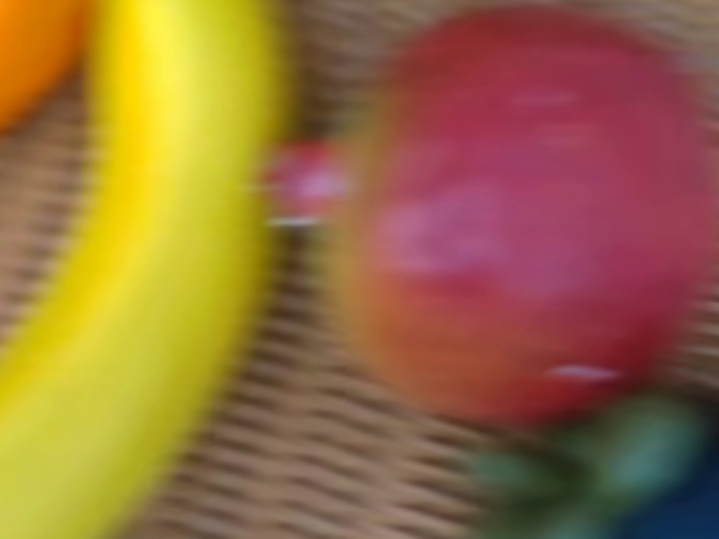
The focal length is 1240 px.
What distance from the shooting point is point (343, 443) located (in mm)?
274

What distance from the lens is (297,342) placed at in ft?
0.903

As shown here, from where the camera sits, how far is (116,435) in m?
0.224

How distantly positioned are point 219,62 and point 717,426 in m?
0.118

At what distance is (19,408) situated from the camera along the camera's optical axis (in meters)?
0.220

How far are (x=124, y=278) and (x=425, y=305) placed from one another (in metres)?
0.056

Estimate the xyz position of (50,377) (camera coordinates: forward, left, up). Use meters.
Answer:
(0.222, 0.056, -0.019)

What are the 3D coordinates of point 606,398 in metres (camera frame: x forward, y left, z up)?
(0.233, -0.047, -0.024)

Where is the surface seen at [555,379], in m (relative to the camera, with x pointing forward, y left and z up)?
(0.223, -0.035, -0.020)

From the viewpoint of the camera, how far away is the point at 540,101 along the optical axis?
0.212 m

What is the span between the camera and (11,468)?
0.216m

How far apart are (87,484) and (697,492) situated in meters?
0.110

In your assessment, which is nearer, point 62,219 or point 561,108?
point 561,108

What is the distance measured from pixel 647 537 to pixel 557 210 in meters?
0.063

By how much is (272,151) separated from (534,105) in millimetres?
58

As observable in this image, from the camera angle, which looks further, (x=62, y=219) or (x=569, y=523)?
(x=62, y=219)

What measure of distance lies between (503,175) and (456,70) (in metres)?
0.023

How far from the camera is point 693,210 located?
0.714 feet

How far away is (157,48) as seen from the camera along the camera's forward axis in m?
0.239

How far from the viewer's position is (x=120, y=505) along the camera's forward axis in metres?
0.231
